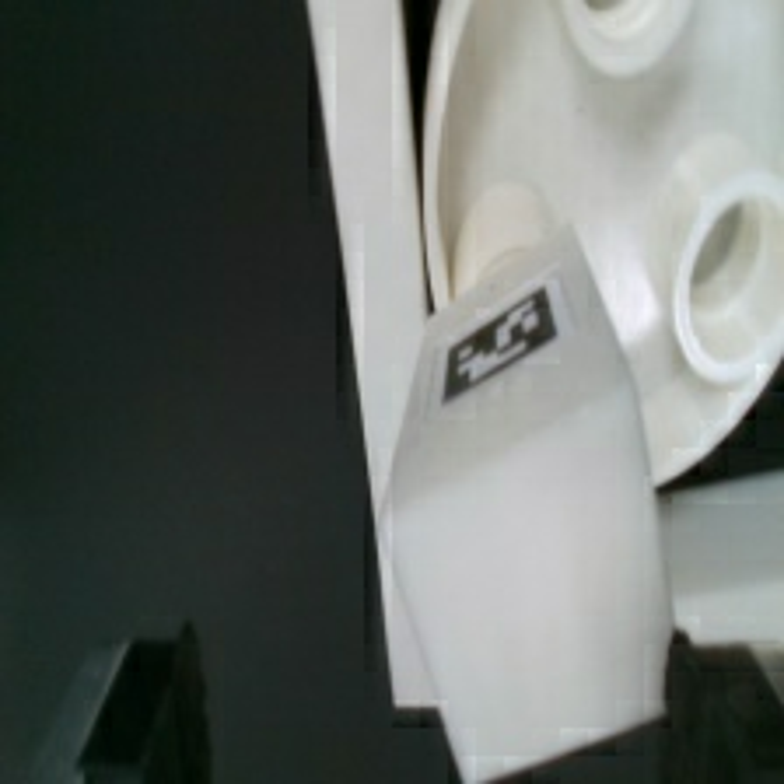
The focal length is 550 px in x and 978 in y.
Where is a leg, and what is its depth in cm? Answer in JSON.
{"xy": [526, 456], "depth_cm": 7.5}
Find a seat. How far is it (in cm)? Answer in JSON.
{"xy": [649, 141], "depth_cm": 15.5}
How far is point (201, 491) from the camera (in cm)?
20.0
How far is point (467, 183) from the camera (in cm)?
15.7
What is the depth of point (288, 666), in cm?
22.0
